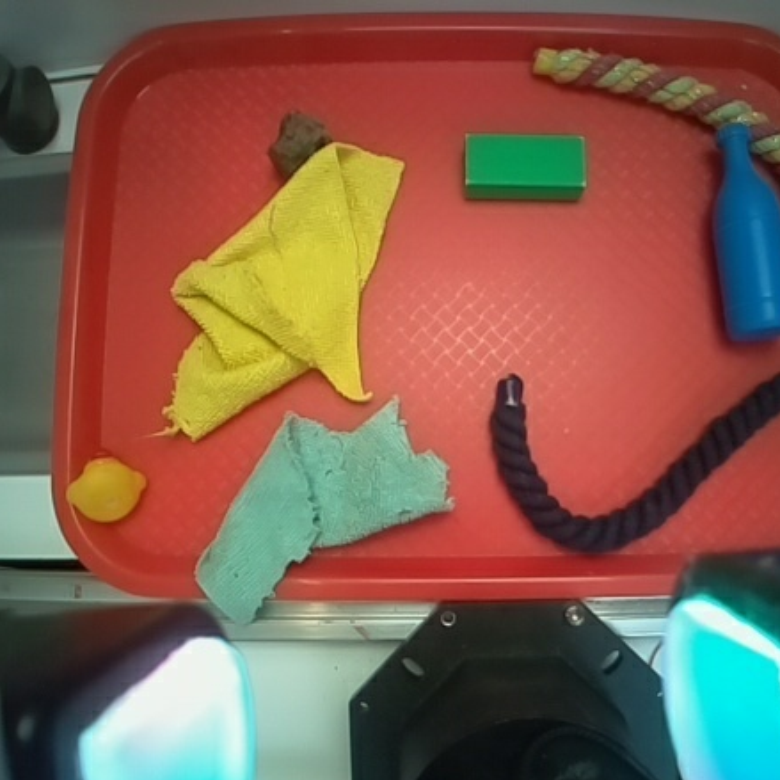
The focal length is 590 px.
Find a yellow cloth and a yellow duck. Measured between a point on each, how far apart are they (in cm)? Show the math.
Yellow cloth: at (279, 286), depth ~ 29.2 cm
Yellow duck: at (105, 489), depth ~ 27.8 cm
Gap in the image plane ~ 13.0 cm
Depth gap = 29.2 - 27.8 = 1.4 cm
Distance = sqrt(gap in the image plane**2 + depth gap**2) = sqrt(13.0**2 + 1.4**2) = 13.1 cm
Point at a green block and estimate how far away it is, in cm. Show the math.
Pixel: (525, 164)
Opposite edges: (464, 167), (587, 167)
Size in pixels = 587 - 464 = 123 px
Actual size ~ 6.4 cm
Depth = focal length * actual size / size in pixels = 590 * 6.4 / 123 = 30.7 cm
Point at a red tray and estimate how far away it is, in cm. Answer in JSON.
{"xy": [457, 54], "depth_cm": 31.3}
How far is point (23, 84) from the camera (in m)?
0.289
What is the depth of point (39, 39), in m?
0.296
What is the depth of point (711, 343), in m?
0.305
